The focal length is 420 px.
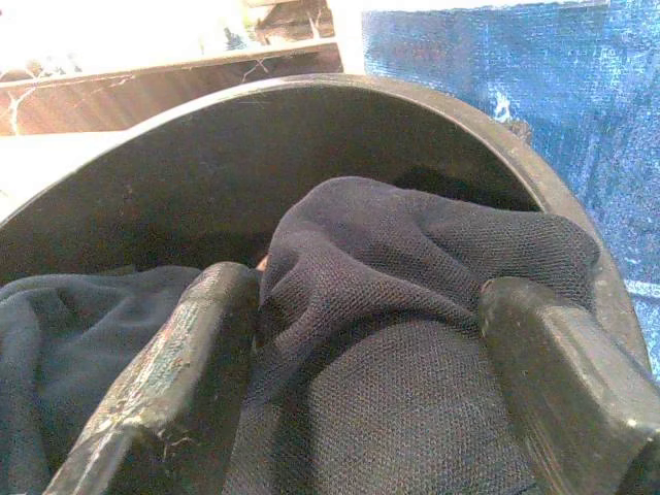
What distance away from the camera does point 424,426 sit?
8.1 cm

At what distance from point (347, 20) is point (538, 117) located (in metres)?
0.172

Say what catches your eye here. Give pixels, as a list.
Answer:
- dark navy mesh garment (414, 278)

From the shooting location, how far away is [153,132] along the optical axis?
24.6 centimetres

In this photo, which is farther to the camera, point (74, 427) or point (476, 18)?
point (476, 18)

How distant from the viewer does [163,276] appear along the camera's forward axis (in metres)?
0.237

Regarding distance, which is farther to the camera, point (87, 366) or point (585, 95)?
point (585, 95)

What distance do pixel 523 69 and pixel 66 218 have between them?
11.77 inches

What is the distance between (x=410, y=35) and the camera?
0.301 metres

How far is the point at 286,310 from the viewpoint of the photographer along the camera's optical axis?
9.7 cm

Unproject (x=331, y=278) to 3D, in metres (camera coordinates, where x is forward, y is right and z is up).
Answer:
(0.093, 0.000, -0.007)

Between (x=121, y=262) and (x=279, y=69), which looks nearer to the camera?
(x=121, y=262)

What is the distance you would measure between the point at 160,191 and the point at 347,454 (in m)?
0.234

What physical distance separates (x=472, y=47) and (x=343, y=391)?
0.875 ft

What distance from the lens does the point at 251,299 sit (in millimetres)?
93

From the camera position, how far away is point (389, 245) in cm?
10.7

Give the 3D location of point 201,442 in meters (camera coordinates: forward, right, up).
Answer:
(0.062, -0.019, -0.029)

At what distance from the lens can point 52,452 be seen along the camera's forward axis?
5.03 inches
